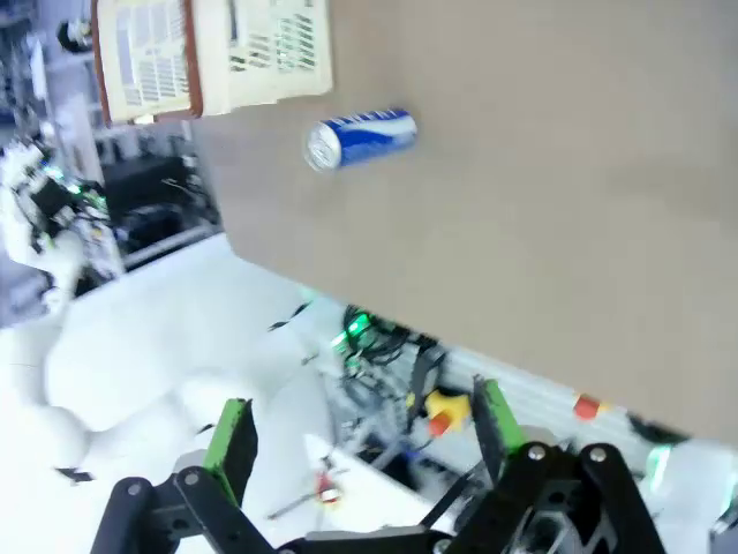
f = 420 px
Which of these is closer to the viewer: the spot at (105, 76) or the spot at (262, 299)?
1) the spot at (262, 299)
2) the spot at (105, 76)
2)

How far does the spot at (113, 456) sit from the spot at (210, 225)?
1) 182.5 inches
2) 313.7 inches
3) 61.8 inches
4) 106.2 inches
4)

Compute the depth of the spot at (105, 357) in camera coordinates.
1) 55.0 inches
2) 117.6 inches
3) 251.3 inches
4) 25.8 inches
1)

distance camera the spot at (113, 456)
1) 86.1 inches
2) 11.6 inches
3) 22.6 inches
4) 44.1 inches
3)

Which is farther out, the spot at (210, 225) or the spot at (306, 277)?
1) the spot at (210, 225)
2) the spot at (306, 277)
1)

